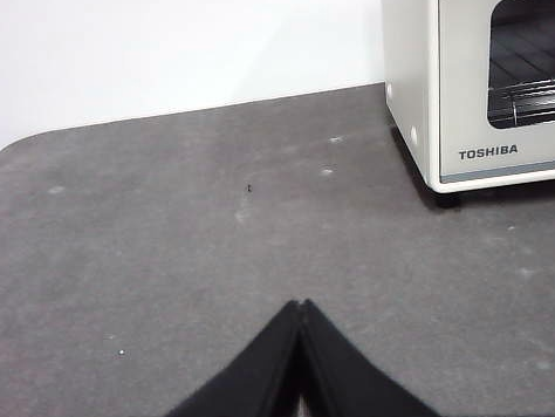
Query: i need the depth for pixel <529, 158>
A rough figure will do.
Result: About 38 centimeters.
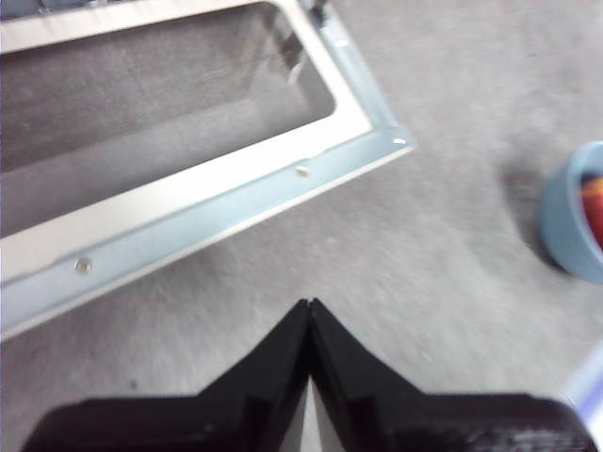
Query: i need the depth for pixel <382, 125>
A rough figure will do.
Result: About 28 centimeters.
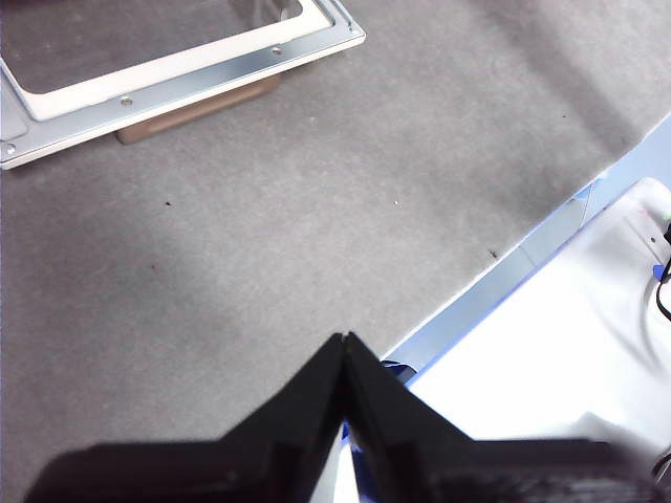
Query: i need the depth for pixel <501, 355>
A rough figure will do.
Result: About 39 centimeters.
